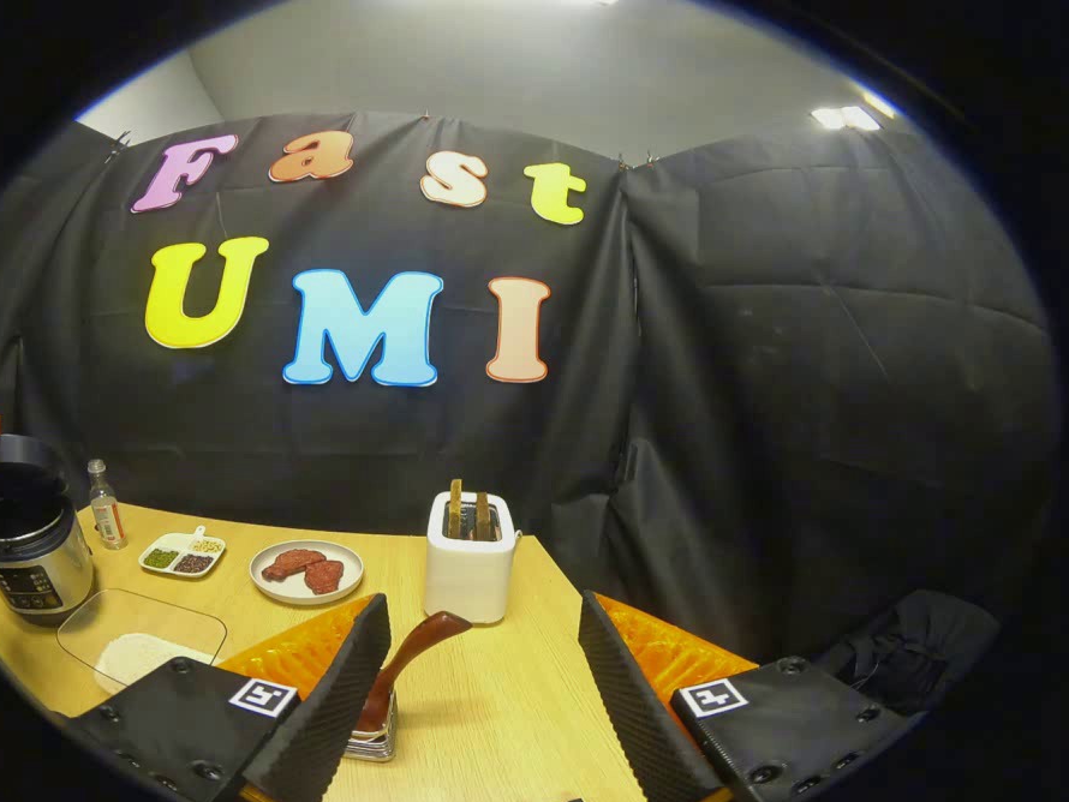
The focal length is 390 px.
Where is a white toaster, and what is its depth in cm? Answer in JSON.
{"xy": [470, 570], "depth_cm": 50.2}
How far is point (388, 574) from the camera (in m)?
0.644
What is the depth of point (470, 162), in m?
0.897
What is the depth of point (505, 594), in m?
0.526
